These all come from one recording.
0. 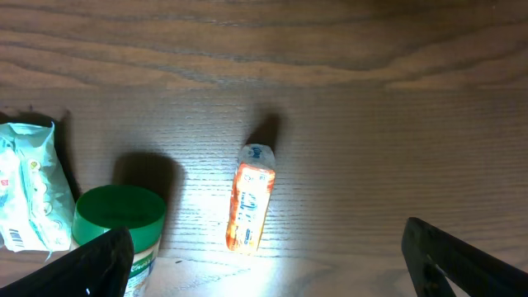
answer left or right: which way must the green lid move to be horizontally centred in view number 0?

right

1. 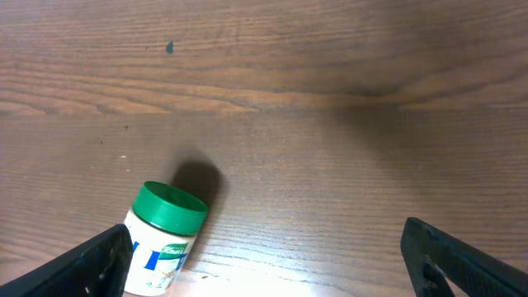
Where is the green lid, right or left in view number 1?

left

